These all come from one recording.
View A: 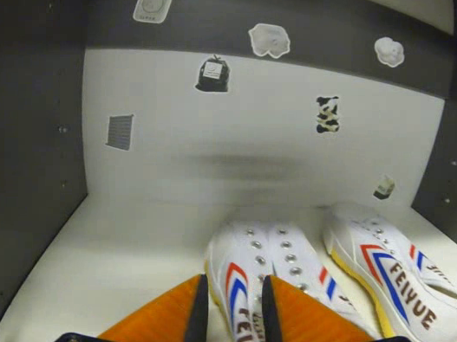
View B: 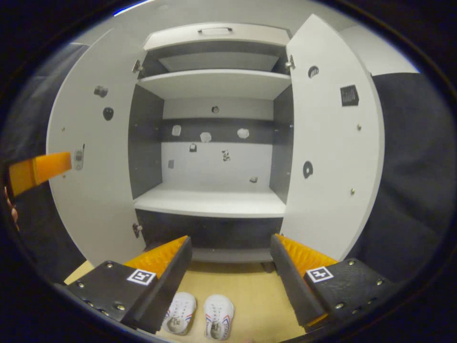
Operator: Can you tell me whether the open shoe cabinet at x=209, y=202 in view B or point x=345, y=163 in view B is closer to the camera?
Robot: point x=345, y=163 in view B
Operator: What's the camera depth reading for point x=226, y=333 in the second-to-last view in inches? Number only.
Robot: 6.4
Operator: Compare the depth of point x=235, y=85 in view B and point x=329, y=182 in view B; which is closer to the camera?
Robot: point x=329, y=182 in view B
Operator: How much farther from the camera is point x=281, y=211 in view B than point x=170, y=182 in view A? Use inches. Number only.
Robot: 3.8
